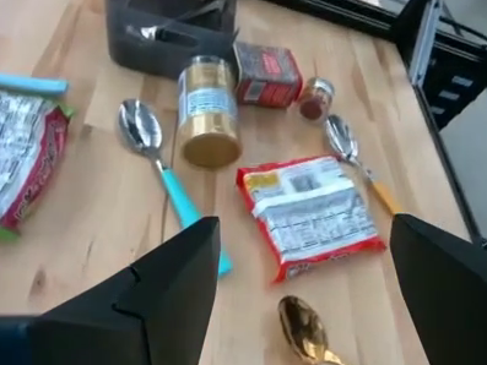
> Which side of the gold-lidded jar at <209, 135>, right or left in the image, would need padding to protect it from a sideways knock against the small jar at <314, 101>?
right
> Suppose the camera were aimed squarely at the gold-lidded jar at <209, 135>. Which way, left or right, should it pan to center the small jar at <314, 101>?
right
